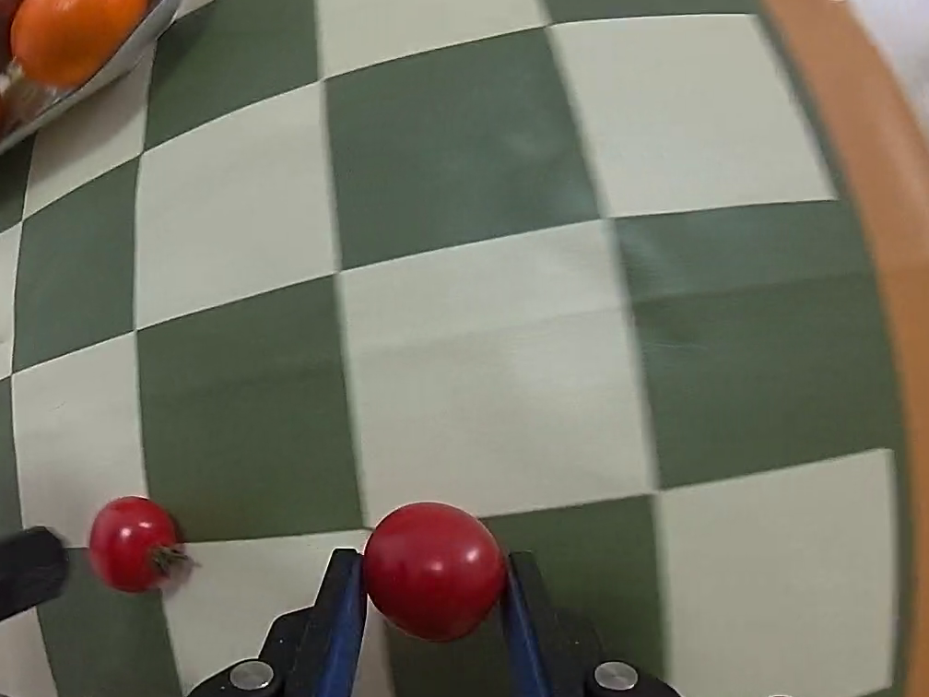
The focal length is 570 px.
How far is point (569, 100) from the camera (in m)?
0.163
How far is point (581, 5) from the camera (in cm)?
16.3
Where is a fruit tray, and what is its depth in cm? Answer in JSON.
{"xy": [160, 13], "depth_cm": 17.3}
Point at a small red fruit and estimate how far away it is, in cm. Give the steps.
Pixel: (432, 562)
Opposite edges: (394, 623), (469, 515)
Size in the image = √((469 - 394)² + (623 - 515)²) = 131 px
Real size ≈ 2.8 cm
Depth = focal length × real size / size in the image = 570 × 2.8 / 131 = 12.2 cm
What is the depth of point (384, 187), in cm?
17.7
